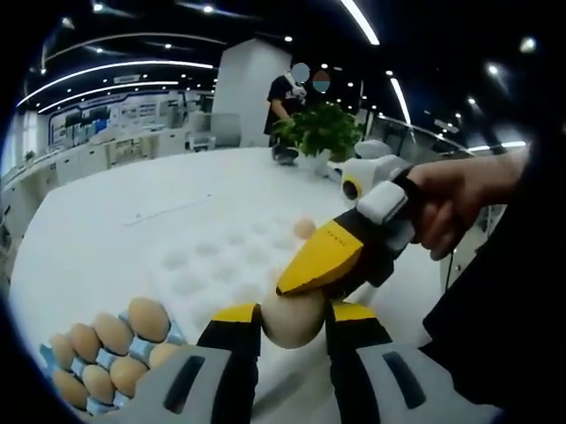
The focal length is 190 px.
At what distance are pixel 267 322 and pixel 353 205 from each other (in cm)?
15.5

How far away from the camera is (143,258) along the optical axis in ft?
0.774

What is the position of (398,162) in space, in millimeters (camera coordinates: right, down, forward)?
(112, -55, 164)

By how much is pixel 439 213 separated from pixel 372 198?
76mm

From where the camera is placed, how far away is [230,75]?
8.979ft

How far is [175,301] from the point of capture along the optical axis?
6.40 inches

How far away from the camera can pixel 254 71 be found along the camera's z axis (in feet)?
8.368

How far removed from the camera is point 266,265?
251 mm

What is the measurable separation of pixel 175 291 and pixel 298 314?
6.55 inches

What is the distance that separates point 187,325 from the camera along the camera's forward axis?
0.143 meters

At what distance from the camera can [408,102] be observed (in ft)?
9.778

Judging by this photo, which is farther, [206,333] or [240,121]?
[240,121]

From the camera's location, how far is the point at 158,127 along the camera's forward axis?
7.412 ft

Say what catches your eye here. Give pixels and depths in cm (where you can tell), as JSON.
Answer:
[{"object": "person", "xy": [288, 98]}, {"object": "potted plant", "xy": [328, 128], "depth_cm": 69.9}, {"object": "white egg tray", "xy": [213, 261], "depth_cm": 23.6}, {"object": "white table", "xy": [106, 230]}, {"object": "pale egg", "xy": [292, 323], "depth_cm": 8.5}]

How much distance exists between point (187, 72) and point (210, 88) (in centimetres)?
87.7

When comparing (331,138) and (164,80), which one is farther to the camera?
(164,80)

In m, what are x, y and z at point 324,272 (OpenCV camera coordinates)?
(0.017, 0.028, 0.089)

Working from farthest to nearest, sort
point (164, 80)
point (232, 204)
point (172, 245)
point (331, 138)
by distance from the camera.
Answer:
point (164, 80) > point (331, 138) > point (232, 204) > point (172, 245)
